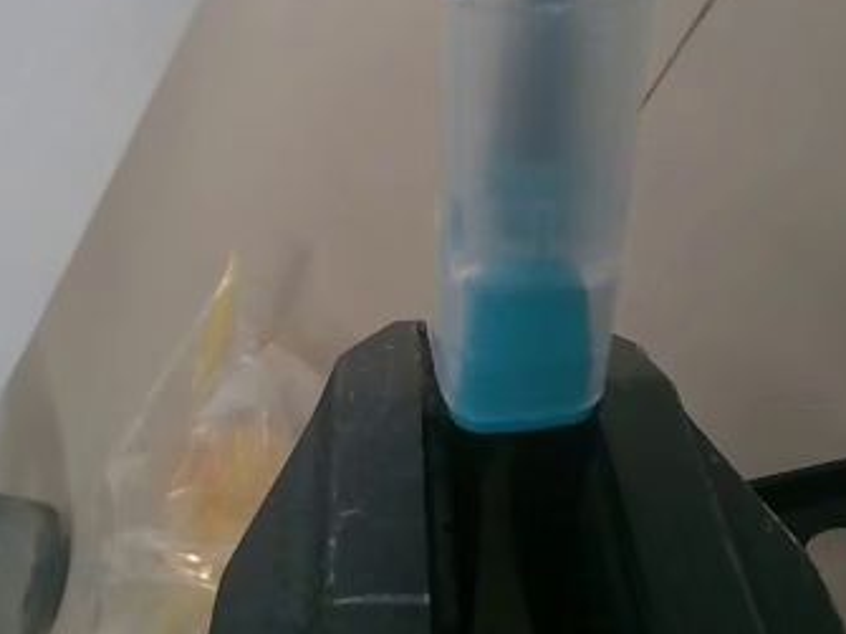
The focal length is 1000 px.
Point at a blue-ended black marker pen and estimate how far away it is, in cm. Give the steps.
Pixel: (536, 165)
Edges: (444, 124), (633, 125)
Apparent size = √((633 - 444)² + (125 - 124)²) = 189 px
Physical size ≈ 1.2 cm
Depth = focal length × physical size / apparent size = 1000 × 1.2 / 189 = 6.3 cm
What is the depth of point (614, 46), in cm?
6.1
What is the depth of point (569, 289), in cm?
6.5
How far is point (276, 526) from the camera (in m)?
0.07
